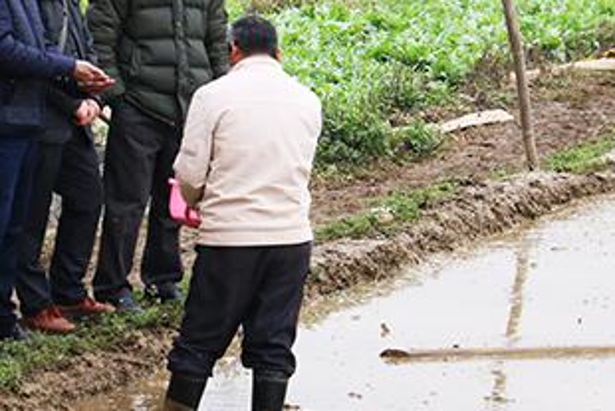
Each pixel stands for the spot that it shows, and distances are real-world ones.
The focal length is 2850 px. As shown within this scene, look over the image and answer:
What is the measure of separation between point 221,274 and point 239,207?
0.27 m

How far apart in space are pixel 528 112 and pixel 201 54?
527 cm

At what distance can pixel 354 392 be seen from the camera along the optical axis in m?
11.7

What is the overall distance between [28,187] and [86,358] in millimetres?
752

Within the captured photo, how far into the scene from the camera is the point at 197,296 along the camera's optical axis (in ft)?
35.9

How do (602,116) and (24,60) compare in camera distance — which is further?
(602,116)

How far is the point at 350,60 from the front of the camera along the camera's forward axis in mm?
21911

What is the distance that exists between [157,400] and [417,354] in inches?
55.7

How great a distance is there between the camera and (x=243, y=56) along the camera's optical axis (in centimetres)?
1089

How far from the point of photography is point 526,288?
14499mm

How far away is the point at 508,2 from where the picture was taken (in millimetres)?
17514

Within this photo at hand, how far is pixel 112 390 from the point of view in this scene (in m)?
11.7

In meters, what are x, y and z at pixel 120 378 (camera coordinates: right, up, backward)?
(-0.77, -0.71, -11.80)

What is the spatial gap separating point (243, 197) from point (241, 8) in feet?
57.1

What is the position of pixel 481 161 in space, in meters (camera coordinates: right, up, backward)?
(1.15, 0.29, -18.80)

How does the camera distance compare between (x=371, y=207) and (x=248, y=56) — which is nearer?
(x=248, y=56)

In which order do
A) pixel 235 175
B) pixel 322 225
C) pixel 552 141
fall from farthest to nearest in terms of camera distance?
1. pixel 552 141
2. pixel 322 225
3. pixel 235 175

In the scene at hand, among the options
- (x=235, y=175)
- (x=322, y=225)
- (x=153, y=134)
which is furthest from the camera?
(x=322, y=225)

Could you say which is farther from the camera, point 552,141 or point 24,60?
point 552,141

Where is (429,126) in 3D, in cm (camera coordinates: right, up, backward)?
(85, 55, -1981)

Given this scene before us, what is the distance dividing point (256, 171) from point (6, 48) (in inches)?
50.7

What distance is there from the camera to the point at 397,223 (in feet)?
51.3

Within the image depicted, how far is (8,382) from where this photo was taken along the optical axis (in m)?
11.1
